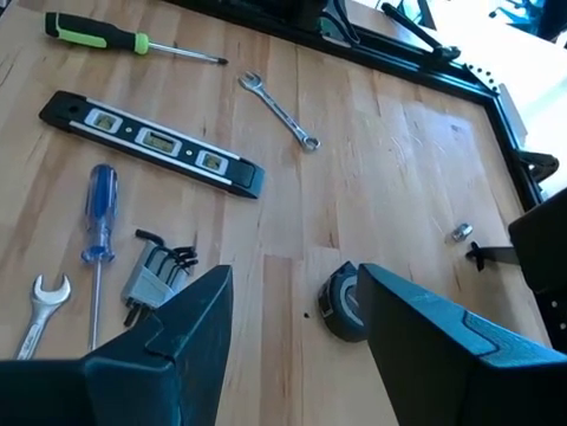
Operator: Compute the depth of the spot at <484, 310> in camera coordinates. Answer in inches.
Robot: Approximately 17.9 in.
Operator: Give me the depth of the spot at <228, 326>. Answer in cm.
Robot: Approximately 9.7 cm.
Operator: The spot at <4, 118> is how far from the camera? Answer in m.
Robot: Approximately 0.349 m.
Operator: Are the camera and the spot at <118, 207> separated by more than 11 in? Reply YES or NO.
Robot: YES.
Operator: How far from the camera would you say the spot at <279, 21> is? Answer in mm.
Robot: Approximately 566 mm.
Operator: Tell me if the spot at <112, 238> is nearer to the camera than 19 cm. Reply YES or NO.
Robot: NO.
